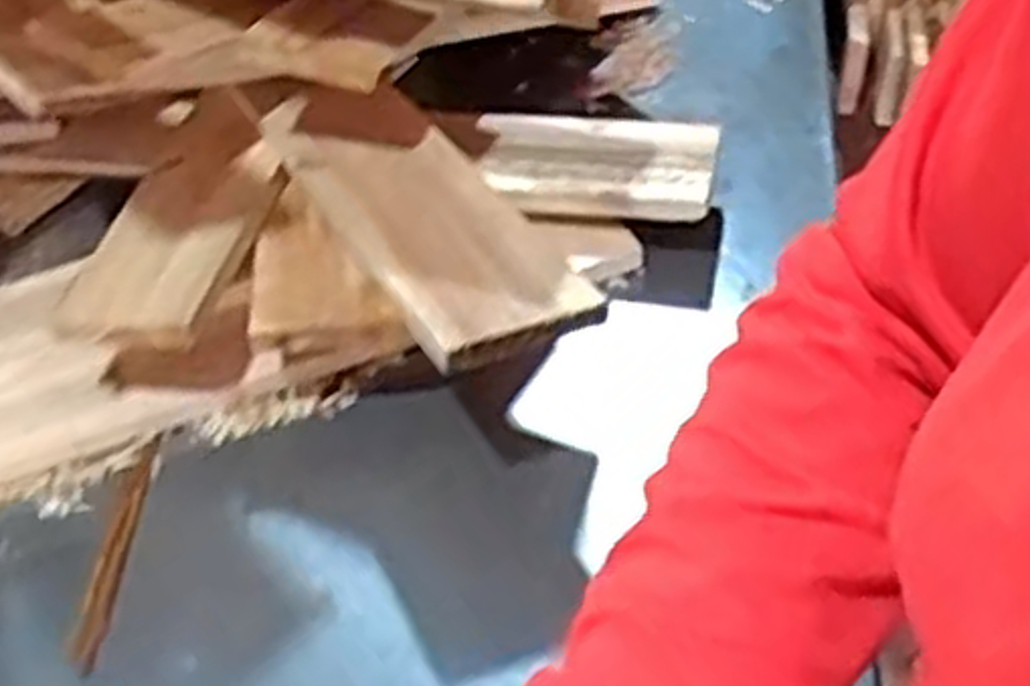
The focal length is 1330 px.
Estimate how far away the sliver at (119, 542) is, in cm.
67.3
